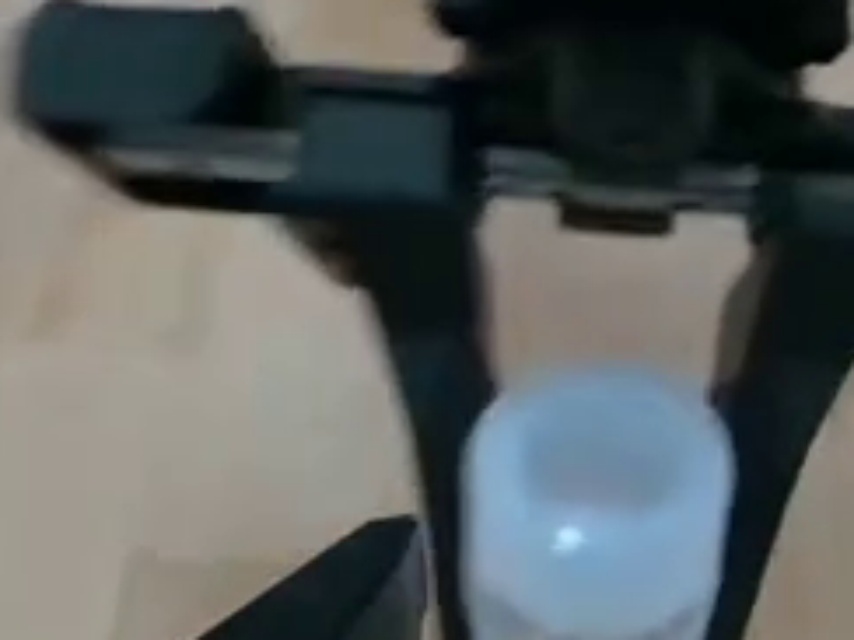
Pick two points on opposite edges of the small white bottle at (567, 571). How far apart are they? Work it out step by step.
Actual size ≈ 3.3 cm
Edge pixels: (467, 571), (719, 571)
Apparent size = 719 - 467 = 252 px
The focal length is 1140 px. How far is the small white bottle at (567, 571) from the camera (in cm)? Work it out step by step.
Depth = focal length × actual size / apparent size = 1140 × 3.3 / 252 = 14.9 cm
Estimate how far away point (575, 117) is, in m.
0.157
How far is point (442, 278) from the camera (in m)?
0.167
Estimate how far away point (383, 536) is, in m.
0.099
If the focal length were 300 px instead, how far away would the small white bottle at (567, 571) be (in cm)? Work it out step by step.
Depth = focal length × actual size / apparent size = 300 × 3.3 / 252 = 3.9 cm
